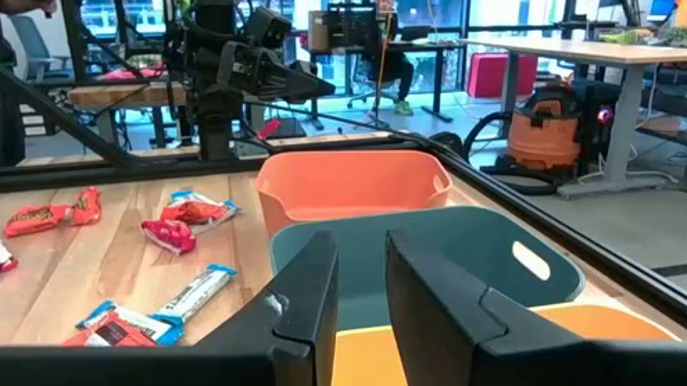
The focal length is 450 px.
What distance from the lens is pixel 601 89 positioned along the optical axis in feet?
9.137

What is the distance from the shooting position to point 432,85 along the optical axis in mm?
4596

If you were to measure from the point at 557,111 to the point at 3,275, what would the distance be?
308.6cm

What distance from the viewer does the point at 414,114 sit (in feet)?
14.473

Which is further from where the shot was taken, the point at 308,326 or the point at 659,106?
the point at 659,106

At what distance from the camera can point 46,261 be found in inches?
18.70

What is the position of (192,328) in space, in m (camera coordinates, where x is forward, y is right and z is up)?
(0.374, -0.127, -0.113)

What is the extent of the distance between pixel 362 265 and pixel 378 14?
13.108 feet

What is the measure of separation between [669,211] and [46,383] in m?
3.048

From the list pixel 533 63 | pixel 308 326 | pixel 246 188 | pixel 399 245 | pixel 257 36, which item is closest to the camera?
pixel 308 326

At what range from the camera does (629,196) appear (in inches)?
106.76

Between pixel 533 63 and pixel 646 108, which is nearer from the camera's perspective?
pixel 646 108

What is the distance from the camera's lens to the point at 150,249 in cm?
50.2

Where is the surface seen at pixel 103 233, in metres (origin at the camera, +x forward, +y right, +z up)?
(0.535, -0.291, -0.050)

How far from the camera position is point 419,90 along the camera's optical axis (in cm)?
459.2

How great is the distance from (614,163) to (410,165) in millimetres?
2660

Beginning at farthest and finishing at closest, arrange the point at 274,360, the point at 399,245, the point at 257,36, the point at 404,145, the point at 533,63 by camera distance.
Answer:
the point at 533,63 → the point at 404,145 → the point at 257,36 → the point at 399,245 → the point at 274,360

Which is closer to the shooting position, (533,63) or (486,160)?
(486,160)

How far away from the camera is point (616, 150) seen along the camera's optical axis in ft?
8.860

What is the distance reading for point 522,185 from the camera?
2.886 meters

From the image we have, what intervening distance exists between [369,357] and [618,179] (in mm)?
3010

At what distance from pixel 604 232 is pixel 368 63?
8.684ft

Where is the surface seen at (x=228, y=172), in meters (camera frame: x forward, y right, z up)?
(0.741, -0.191, 0.034)
